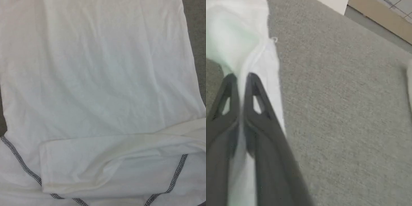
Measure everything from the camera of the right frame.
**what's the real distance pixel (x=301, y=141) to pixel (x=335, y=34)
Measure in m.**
0.11 m

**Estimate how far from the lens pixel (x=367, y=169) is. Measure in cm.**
20 cm

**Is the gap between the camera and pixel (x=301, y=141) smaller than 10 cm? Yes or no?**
no

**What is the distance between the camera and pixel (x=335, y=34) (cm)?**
24 cm

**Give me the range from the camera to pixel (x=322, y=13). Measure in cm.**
25 cm

